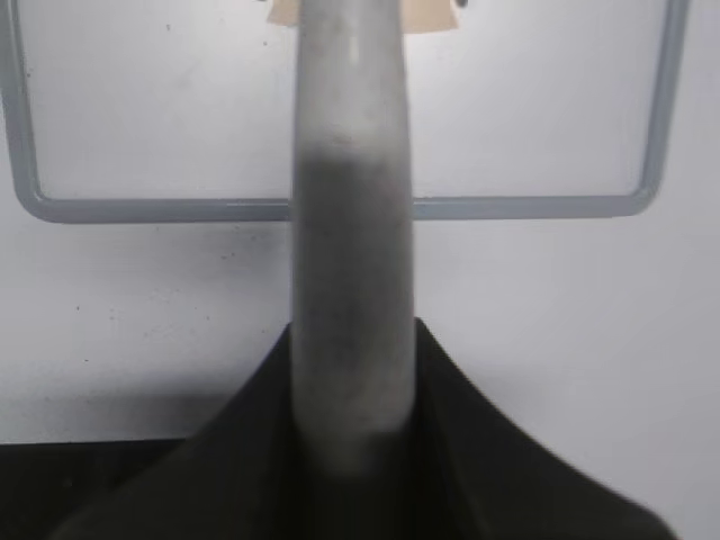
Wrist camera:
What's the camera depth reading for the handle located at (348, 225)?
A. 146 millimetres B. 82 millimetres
B
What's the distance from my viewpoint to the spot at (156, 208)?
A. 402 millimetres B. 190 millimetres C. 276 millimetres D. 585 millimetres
B
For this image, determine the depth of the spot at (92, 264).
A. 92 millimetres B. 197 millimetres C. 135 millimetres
B
